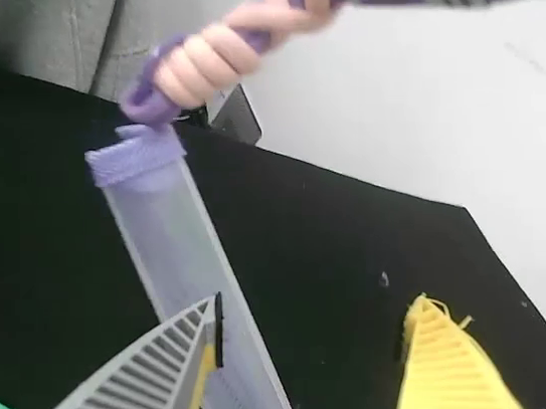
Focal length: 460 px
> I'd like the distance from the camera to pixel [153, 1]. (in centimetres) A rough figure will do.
roughly 43 cm
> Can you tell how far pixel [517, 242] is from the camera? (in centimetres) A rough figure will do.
roughly 68 cm
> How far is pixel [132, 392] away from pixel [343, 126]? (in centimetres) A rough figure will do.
roughly 99 cm
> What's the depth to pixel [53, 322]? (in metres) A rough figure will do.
roughly 0.27 m
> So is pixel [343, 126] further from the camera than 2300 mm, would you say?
no
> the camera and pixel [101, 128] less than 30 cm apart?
no
